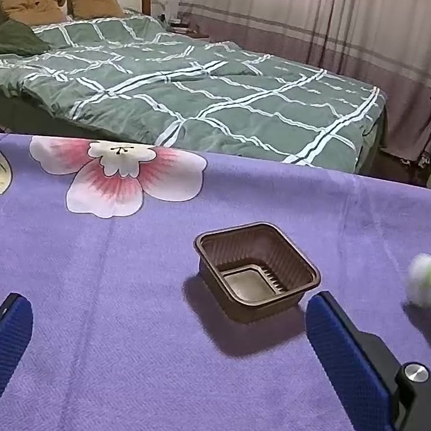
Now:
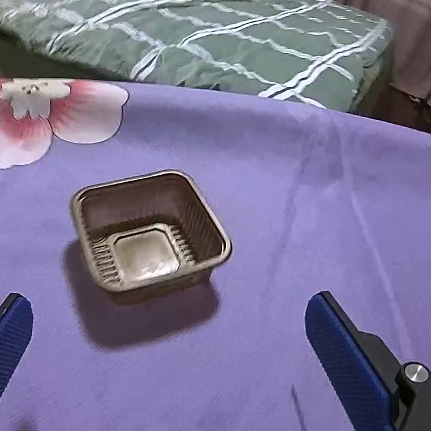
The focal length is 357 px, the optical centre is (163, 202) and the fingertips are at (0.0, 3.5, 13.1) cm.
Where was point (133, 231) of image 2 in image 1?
[233, 270]
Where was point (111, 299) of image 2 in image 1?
[233, 321]
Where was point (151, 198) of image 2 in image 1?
[247, 243]
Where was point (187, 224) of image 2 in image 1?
[274, 264]
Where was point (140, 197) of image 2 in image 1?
[239, 243]
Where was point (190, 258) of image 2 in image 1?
[281, 289]
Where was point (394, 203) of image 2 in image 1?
[415, 247]
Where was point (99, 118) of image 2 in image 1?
[183, 180]
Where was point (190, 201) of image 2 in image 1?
[278, 245]
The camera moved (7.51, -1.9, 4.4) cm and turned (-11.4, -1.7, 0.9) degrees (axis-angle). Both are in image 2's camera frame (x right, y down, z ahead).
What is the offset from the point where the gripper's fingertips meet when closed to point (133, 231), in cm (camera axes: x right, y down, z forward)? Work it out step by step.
Match in image 1: (233, 270)
Lens distortion: small
Corrected for the turn = (233, 270) rotated by (11.4, 1.7, -0.9) degrees = (243, 197)
Disparity in x = 243 − 133 = 110 px
Pixels from centre = 243 − 163 = 80 px
Depth = (focal length × move right − pixels from centre × move ahead) ÷ disparity = (357 × 7.51 − 80 × 4.4) ÷ 110 = (2681.07 − 352) ÷ 110 = 2329.07 ÷ 110 = 21.2 cm
Right of the camera = (x − centre x) × depth ÷ focal length = (133 − 163) × 21.2 ÷ 357 = -1.8 cm
Down from the camera = (y − centre y) × depth ÷ focal length = (231 − 202) × 21.2 ÷ 357 = 1.7 cm
From the fingertips = (right, down, depth) − fingertips = (-1.8, 1.7, 21.2) − (0.0, 3.5, 13.1) = (-1.8, -1.8, 8.1) cm
Would closing now pinch that exact spot? no
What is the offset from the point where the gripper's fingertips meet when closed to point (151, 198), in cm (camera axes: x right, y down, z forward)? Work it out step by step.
Match in image 1: (247, 243)
Lens distortion: small
Corrected for the turn = (247, 243) rotated by (11.4, 1.7, -0.9) degrees = (258, 170)
Disparity in x = 258 − 151 = 107 px
Pixels from centre = 258 − 163 = 95 px
Depth = (focal length × move right − pixels from centre × move ahead) ÷ disparity = (357 × 7.51 − 95 × 4.4) ÷ 107 = (2681.07 − 418) ÷ 107 = 2263.07 ÷ 107 = 21.2 cm
Right of the camera = (x − centre x) × depth ÷ focal length = (151 − 163) × 21.2 ÷ 357 = -0.7 cm
Down from the camera = (y − centre y) × depth ÷ focal length = (198 − 202) × 21.2 ÷ 357 = -0.2 cm
From the fingertips = (right, down, depth) − fingertips = (-0.7, -0.2, 21.2) − (0.0, 3.5, 13.1) = (-0.7, -3.7, 8.1) cm
Would closing now pinch that exact spot? no
